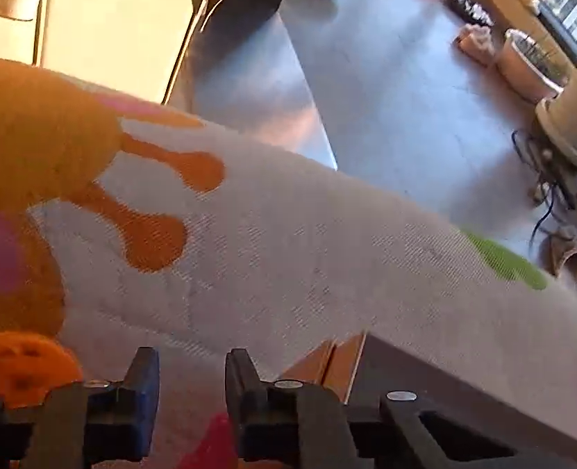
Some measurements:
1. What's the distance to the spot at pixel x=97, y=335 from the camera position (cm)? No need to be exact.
17 centimeters or so.
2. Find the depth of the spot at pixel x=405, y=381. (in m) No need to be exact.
Approximately 0.13 meters.
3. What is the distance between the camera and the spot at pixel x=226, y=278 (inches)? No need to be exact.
Looks like 8 inches.
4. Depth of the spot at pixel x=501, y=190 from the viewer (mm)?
That's 1415 millimeters.
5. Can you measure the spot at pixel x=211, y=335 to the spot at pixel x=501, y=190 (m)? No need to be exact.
Just about 1.40 meters.
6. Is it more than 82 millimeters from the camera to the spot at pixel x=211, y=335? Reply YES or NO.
YES
